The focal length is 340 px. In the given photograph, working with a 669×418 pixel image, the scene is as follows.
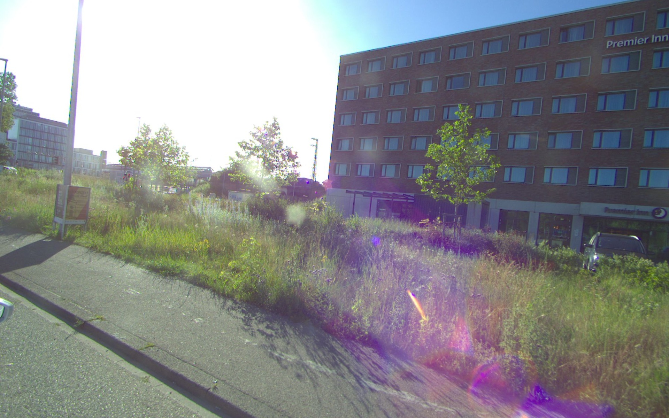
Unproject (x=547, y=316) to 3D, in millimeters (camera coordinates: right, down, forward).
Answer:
(3375, 1503, 5478)

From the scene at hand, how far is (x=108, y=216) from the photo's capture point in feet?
32.2

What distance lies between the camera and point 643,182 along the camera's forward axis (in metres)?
27.1

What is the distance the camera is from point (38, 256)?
6247mm

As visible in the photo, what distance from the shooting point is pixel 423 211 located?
95.6 feet

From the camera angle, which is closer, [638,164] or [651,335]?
[651,335]

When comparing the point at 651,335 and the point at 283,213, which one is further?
the point at 283,213

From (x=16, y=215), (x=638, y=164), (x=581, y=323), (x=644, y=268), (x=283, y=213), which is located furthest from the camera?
(x=638, y=164)

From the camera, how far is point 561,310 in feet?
20.3

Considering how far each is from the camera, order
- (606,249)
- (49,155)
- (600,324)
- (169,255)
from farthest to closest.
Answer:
1. (49,155)
2. (606,249)
3. (169,255)
4. (600,324)

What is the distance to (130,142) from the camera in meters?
30.3

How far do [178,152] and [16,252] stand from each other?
18105 millimetres

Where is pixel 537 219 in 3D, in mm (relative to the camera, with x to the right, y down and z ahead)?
(18042, 99, 30761)

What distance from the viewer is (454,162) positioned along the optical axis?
12.1 m

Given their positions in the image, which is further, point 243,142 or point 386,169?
point 386,169

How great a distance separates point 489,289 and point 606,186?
2983cm

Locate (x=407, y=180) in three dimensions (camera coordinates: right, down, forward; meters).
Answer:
(7.84, -4.00, 37.71)

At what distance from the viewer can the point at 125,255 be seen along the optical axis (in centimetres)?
686

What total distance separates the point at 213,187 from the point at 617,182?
7207 cm

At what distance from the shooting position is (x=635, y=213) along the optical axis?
25.2 m

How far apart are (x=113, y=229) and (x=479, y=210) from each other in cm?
2461

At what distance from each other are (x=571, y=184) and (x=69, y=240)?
34198mm

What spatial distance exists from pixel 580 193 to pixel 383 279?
31003mm
